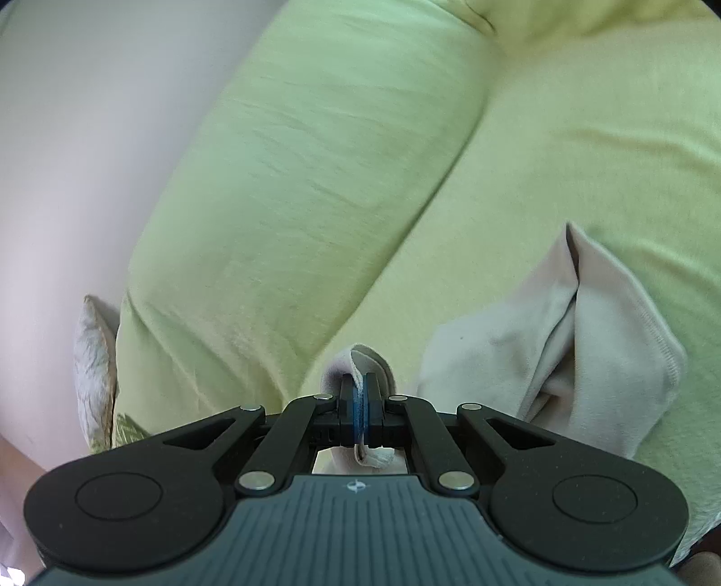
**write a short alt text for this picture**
a robot gripper in front of a sofa with a crumpled piece of fabric lying on it.

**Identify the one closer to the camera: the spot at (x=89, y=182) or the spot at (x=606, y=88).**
the spot at (x=606, y=88)

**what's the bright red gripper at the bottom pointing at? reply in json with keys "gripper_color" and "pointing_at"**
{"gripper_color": "black and dark grey, not bright red", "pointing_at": "a crumpled pale cloth on a sofa"}

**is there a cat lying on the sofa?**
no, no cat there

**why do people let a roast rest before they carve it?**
resting helps the meat hold on to its juices so less runs out when you slice it.

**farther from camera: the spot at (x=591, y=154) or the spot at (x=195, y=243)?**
the spot at (x=195, y=243)

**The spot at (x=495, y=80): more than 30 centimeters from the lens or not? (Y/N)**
Y

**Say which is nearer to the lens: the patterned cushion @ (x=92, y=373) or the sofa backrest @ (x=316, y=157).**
the sofa backrest

